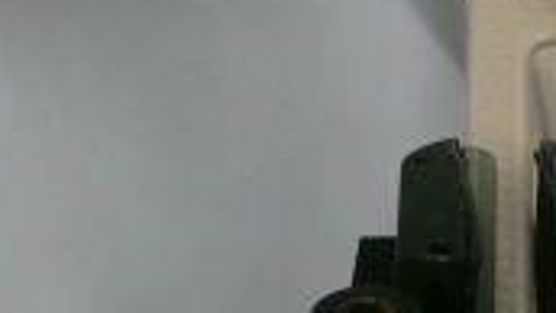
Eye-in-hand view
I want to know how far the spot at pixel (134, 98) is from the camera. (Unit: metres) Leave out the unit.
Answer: 0.182
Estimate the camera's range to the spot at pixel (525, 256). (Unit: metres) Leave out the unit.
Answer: 0.086
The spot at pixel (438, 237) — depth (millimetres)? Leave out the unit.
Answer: 76
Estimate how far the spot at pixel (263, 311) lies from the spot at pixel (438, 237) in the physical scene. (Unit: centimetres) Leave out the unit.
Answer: 7.7
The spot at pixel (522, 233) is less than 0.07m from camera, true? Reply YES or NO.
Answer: NO
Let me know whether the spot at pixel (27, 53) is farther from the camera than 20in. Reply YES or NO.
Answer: NO
